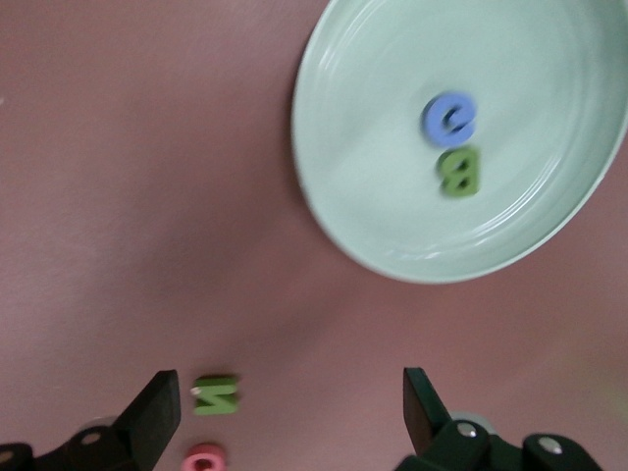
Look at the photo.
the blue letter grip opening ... 29mm.
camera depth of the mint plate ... 239mm.
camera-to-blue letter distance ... 217mm.
